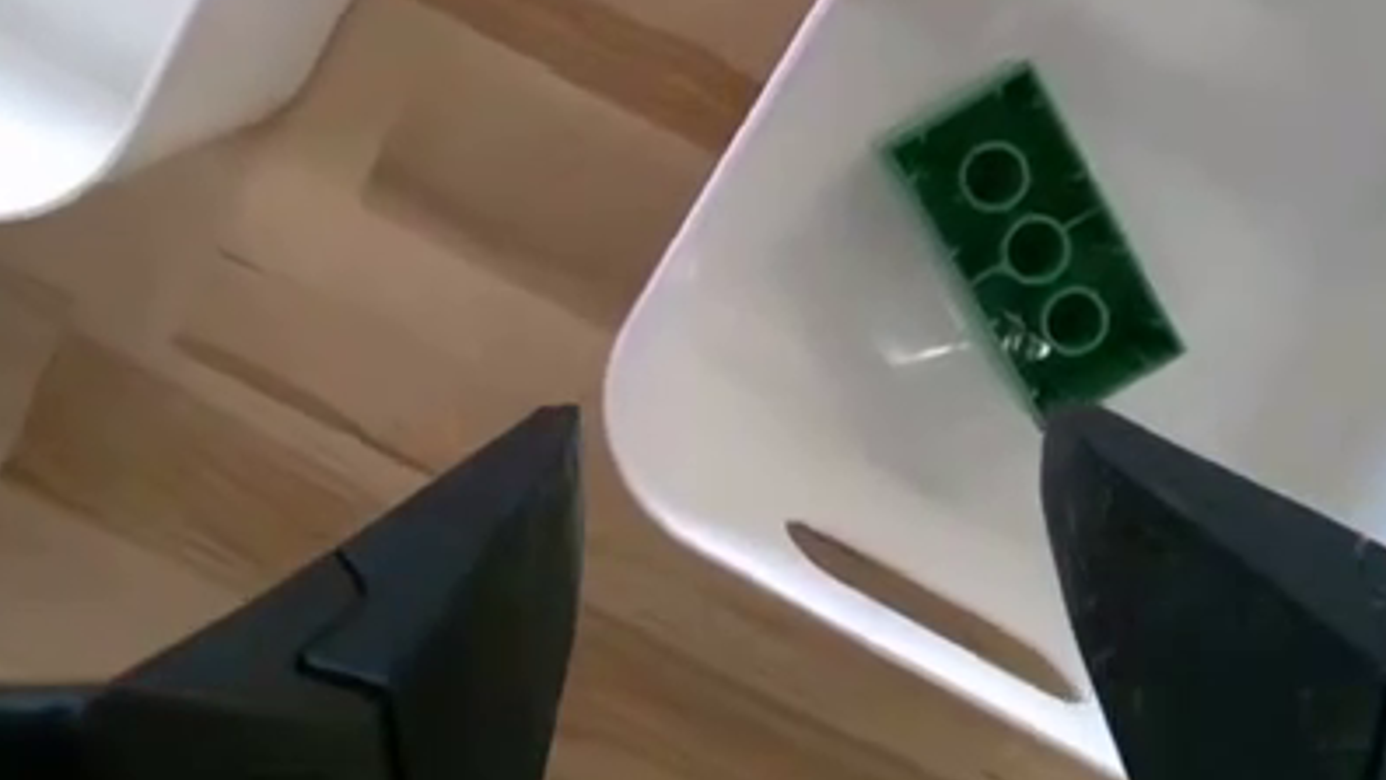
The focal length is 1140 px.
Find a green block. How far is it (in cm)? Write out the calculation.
Pixel: (988, 166)
Opposite edges: (953, 103), (1112, 391)
Span in pixels = sqrt((1112 - 953)^2 + (391 - 103)^2) = 329 px
Real span: about 6.6 cm
Depth = focal length * real span / span in pixels = 1140 * 6.6 / 329 = 22.9 cm
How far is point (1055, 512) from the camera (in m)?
0.101
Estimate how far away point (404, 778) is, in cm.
6.2
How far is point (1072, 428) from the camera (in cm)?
9.9
